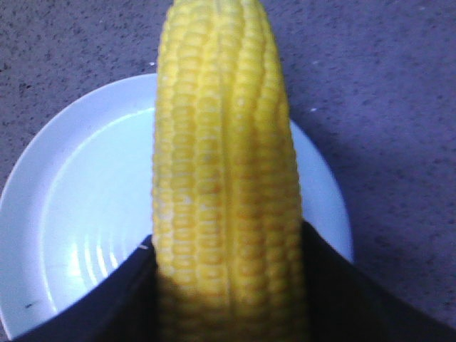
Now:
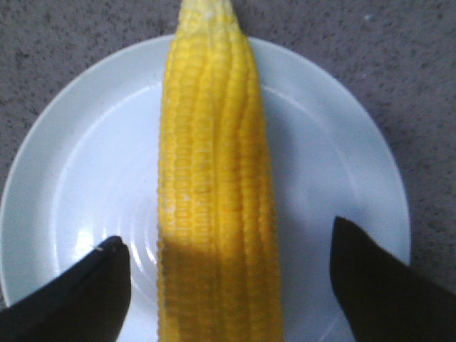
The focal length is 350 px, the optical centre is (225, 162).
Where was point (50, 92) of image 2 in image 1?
[47, 116]
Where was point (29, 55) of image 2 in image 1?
[31, 86]
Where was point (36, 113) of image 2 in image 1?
[33, 133]
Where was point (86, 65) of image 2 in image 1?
[78, 95]
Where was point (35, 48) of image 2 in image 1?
[36, 80]
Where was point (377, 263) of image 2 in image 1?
on the gripper
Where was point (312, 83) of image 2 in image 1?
hidden
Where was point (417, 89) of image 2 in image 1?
[359, 122]
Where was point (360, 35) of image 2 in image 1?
[311, 76]
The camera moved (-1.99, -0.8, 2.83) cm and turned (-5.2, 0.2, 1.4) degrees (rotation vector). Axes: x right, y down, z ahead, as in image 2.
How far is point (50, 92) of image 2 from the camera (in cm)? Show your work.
Match in image 1: (47, 116)
Lens distortion: small
With the camera's turn undone = (47, 116) rotated by (5.2, -0.2, -1.4) degrees = (41, 88)
Disparity in x = 41 - 50 = -9 px, too small to triangulate
Depth: about 18.8 cm
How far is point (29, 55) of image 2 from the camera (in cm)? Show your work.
Match in image 1: (31, 86)
Lens distortion: small
With the camera's turn undone = (31, 86) rotated by (5.2, -0.2, -1.4) degrees = (23, 57)
Disparity in x = 23 - 29 = -6 px, too small to triangulate
Depth: about 19.1 cm
